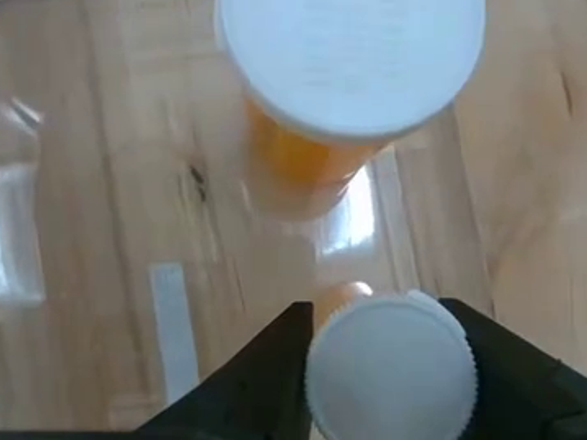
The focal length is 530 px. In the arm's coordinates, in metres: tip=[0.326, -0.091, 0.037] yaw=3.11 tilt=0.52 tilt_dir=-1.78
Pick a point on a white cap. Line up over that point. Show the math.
White cap: at (389, 378)
Going straight down, the gripper lands at: (357, 320)
Error right in the picture ≈ 0.000 m
Error up in the picture ≈ -0.009 m
Picture right, in the arm's axes = (cos(yaw), sin(yaw)) = (cos(3.11), sin(3.11)) = (-1.000, 0.032)
Picture up, in the arm's axes = (-sin(yaw), cos(yaw)) = (-0.032, -1.000)
Move = error right × picture right + error up × picture up = 0.000 × (-1.000, 0.032) + (-0.009) × (-0.032, -1.000) = (0.000, 0.009) m
Target = tip + move = (0.326, -0.091) + (0.000, 0.009) = (0.326, -0.082) m
Distance to move = √(0.000² + 0.009²) = 0.009 m
Lined up before the move (within 0.02 m)? 0.009 < 0.02, so yes
